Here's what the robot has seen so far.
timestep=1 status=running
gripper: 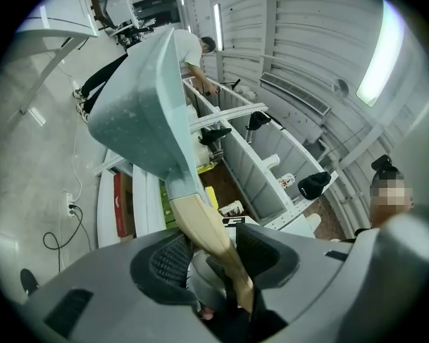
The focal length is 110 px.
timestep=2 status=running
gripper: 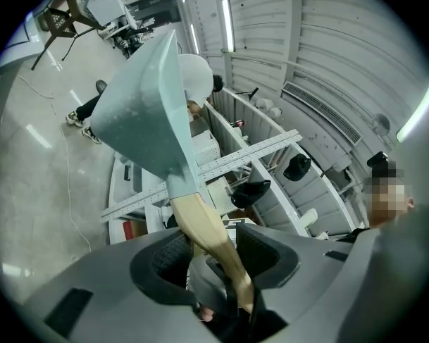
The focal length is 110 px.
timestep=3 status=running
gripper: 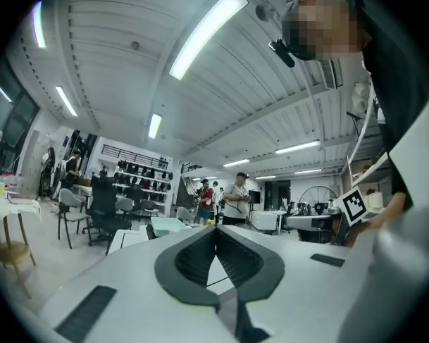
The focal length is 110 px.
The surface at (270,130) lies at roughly 257 cm from the camera.
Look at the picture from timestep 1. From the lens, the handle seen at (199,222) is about 11 cm away.
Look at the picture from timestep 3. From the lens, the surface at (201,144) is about 379 cm away.
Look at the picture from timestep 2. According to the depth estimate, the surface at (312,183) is 77 cm from the camera.
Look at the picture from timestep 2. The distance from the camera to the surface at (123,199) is 76 cm.
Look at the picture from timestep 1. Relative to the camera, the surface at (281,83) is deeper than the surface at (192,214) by 121 cm.
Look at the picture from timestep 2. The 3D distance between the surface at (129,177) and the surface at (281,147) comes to 136 cm.
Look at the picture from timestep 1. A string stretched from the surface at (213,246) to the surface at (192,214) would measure 5 cm.
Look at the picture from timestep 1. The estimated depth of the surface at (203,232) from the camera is 11 cm.
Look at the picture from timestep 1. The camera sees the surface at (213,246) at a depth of 11 cm.
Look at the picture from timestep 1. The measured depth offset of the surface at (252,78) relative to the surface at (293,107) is 88 cm.
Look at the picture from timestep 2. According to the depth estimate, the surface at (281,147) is 81 cm from the camera.
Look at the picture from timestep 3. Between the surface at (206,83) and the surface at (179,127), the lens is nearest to the surface at (206,83).
